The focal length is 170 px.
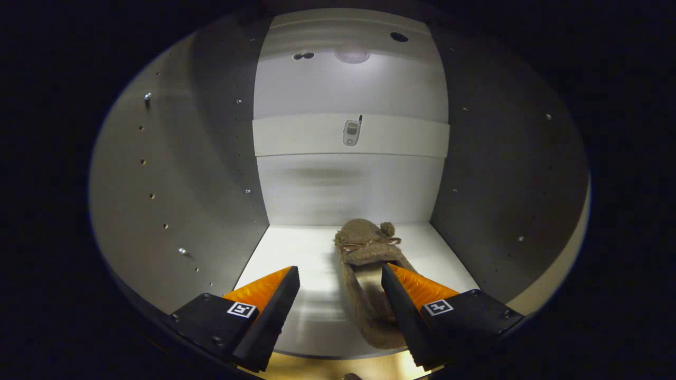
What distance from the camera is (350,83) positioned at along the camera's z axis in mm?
214

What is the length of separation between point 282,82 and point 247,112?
80 mm

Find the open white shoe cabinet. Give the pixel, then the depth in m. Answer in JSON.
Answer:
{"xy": [211, 158], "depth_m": 0.151}

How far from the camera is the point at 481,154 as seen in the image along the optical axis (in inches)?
6.74

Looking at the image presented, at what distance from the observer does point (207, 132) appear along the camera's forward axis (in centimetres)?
13.3

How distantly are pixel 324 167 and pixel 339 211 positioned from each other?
3.90 inches

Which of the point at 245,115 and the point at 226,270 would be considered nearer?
the point at 226,270

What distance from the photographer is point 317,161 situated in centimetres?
27.5

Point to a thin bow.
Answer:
(368, 242)

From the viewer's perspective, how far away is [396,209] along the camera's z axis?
1.054 feet

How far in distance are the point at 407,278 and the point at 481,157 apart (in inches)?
7.97

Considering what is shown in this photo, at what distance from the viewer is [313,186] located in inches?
11.65

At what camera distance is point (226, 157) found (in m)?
0.182

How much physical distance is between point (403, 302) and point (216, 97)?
0.931ft

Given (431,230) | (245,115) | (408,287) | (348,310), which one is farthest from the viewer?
(431,230)

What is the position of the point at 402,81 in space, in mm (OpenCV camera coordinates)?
(98, -218, 208)

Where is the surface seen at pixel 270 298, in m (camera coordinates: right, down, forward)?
(-0.046, 0.074, 0.085)

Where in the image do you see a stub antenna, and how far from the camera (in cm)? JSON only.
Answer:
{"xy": [360, 118], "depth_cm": 24.3}

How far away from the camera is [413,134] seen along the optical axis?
0.829 feet

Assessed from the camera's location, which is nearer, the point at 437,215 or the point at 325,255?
the point at 325,255
